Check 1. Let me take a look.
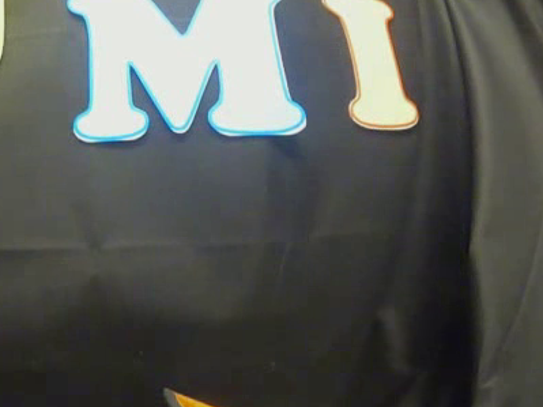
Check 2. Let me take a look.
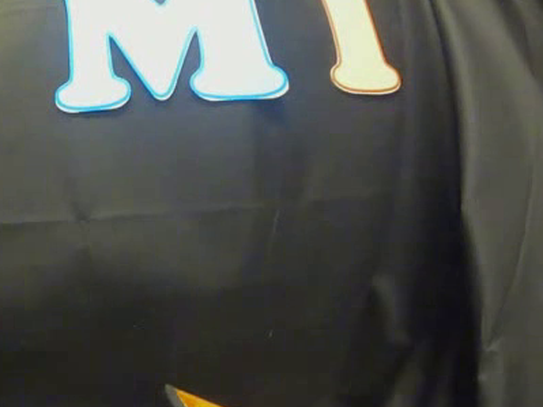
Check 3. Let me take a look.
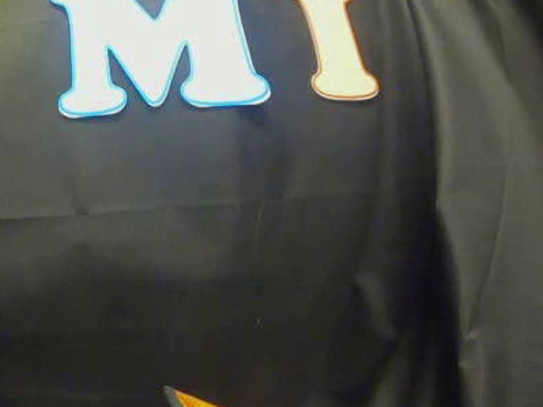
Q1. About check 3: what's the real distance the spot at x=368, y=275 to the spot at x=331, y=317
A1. approximately 12.0 centimetres

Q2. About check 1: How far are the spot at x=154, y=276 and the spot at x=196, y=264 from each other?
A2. approximately 6.9 centimetres

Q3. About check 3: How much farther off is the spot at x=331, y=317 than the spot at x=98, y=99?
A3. approximately 21.2 centimetres

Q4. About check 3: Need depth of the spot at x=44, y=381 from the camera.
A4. approximately 66.1 centimetres

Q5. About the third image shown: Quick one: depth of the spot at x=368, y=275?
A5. approximately 90.1 centimetres

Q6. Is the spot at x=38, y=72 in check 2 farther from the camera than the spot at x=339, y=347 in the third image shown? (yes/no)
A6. no

